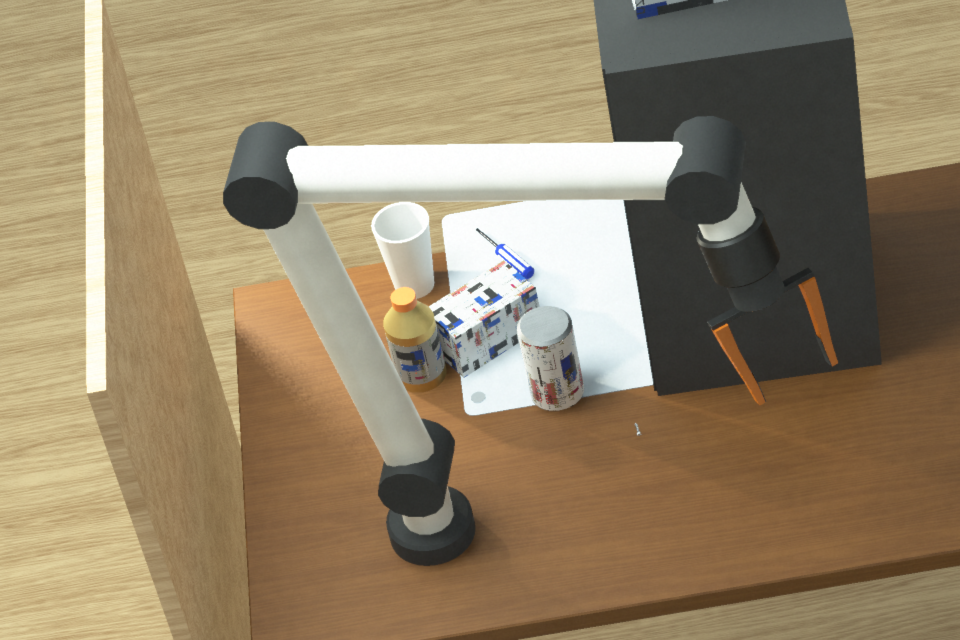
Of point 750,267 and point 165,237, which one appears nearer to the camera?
point 750,267

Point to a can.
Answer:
[550, 358]

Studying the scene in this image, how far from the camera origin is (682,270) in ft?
11.959

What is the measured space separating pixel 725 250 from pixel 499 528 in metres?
0.558

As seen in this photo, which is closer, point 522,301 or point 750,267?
point 750,267

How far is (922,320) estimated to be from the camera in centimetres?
381.7

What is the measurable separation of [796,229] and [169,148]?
6.852 ft

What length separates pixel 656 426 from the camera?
3.762 meters

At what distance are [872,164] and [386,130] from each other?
0.844 metres

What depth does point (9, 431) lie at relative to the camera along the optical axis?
16.611 feet

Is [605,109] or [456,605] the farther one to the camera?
[605,109]

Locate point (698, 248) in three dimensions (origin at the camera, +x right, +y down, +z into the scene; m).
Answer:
(0.251, -0.082, 3.621)

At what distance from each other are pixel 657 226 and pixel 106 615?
150.3 cm

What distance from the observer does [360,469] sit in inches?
149.03

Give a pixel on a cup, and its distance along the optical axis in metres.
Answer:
(406,246), 3.894 metres

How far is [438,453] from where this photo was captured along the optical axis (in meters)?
3.590

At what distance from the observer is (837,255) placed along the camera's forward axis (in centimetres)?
364.1

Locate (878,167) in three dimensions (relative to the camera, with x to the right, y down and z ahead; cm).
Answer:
(65.5, -25.0, 518.5)

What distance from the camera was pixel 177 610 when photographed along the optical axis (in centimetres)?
349.7
